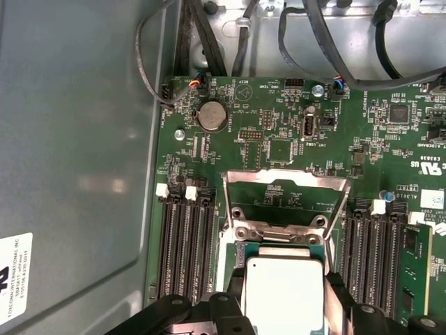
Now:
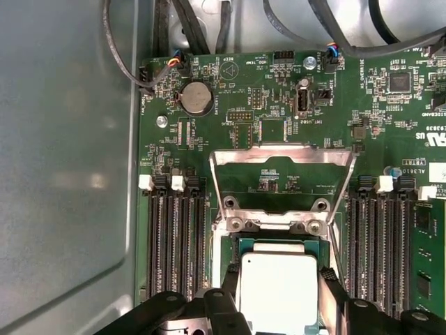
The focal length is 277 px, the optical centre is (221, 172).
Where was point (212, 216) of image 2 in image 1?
[219, 224]
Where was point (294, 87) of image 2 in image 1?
[302, 112]
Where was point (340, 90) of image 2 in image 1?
[344, 117]
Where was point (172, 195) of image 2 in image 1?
[185, 202]
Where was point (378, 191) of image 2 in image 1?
[371, 213]
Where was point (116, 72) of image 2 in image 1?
[142, 89]
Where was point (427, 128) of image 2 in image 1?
[421, 157]
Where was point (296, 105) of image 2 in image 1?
[303, 129]
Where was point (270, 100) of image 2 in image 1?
[279, 122]
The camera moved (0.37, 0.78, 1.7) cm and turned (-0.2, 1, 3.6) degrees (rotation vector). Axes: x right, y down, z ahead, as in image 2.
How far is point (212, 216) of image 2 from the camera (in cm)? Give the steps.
Same point in image 1: (219, 224)
Lens distortion: small
Corrected for the turn = (219, 224) rotated by (0.2, -1, -3.6) degrees = (217, 223)
Parallax in y = 223 − 216 = 7 px, too small to triangulate
Depth ≈ 17.4 cm
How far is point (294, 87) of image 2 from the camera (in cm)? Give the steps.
Same point in image 1: (302, 112)
Lens distortion: small
Corrected for the turn = (302, 112) rotated by (0.2, -1, -3.6) degrees = (293, 106)
Parallax in y = 106 − 87 = 19 px
Pixels from centre = 106 − 172 = -66 px
Depth = (focal length × move down − pixels from centre × move ahead) ÷ parallax = (277 × 0.78 − (-66) × 1.7) ÷ 19 = (216.06 − (-112.2)) ÷ 19 = 328.26 ÷ 19 = 17.3 cm
